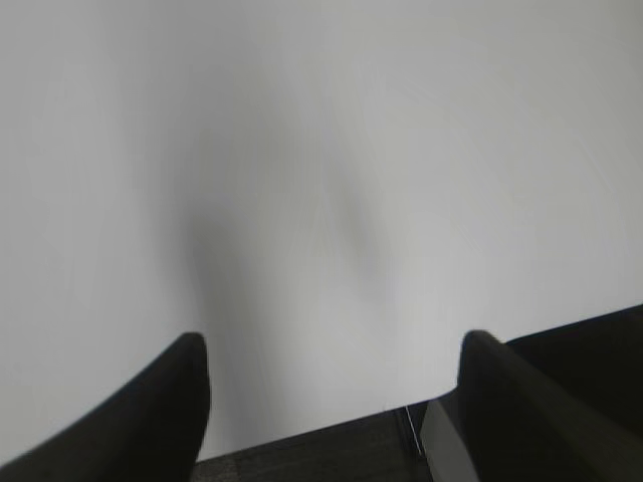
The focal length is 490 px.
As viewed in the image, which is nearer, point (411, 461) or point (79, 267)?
point (79, 267)

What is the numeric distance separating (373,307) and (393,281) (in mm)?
22

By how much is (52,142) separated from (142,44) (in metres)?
0.09

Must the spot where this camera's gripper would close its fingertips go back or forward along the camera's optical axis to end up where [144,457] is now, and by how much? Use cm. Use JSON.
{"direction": "back", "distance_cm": 3.7}

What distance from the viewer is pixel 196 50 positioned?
0.33 meters

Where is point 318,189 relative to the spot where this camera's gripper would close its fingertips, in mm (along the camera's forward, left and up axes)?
(207, 4, 59)

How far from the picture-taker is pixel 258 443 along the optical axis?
328 mm

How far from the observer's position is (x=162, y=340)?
333mm

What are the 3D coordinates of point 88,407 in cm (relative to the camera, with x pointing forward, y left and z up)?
(33.2, 15.5, -12.2)

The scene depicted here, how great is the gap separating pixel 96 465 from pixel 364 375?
0.890 ft

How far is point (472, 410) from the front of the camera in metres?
0.11

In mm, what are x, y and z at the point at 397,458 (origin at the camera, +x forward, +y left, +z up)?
(1081, -164, -508)

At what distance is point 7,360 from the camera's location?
336mm

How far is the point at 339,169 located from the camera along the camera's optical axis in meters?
0.33

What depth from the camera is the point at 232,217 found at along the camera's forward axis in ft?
1.08

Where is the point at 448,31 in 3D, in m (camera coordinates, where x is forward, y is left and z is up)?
(0.323, -0.082, 0.125)

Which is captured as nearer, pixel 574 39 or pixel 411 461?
pixel 574 39

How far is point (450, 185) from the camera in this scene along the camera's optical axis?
0.32m

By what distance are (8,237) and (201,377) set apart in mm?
292

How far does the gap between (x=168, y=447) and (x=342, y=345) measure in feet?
0.78

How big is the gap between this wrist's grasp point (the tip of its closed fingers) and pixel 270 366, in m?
0.22

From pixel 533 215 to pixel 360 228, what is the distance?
0.365 feet

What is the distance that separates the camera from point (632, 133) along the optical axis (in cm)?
31.6

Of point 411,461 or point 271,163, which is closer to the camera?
point 271,163

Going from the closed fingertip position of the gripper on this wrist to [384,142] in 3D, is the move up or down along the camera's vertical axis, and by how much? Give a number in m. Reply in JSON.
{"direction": "up", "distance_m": 0.089}
